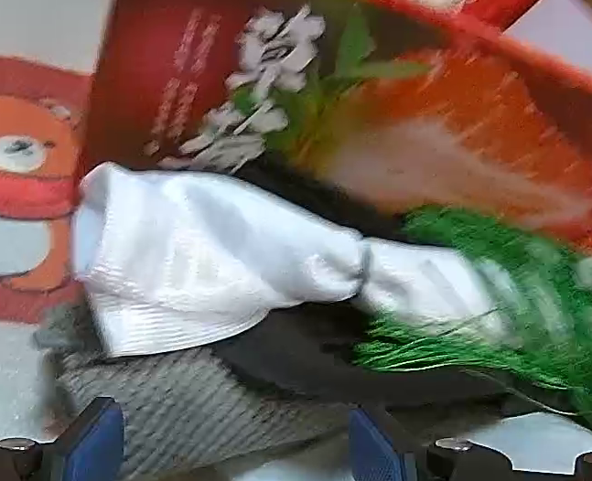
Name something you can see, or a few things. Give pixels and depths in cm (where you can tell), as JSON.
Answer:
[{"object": "red strawberry box", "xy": [412, 111], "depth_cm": 25.6}, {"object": "black band", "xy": [310, 357]}, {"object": "green tassel", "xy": [503, 303]}, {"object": "grey knit cloth", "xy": [192, 412], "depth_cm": 17.0}]

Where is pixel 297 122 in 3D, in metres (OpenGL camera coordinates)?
(0.001, 0.045, -0.255)

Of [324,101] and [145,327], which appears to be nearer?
[145,327]

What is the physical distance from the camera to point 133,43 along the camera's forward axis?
0.226m

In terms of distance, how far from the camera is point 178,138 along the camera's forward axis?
0.837ft

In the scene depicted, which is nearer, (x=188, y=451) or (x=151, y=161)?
(x=188, y=451)

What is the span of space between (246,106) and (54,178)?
9.4cm

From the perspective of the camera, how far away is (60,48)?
359 millimetres

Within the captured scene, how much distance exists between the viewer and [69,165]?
290mm

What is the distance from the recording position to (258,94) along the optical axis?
24.6 centimetres

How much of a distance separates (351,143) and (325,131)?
0.040 ft

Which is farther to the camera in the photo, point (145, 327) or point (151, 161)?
point (151, 161)

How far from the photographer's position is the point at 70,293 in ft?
0.788

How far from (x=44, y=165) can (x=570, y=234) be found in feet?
0.807

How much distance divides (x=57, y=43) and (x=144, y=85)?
0.159m

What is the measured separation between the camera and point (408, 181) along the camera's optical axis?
28.0cm

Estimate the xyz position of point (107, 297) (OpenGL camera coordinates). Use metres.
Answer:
(-0.047, -0.014, -0.166)

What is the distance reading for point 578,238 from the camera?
0.314 m
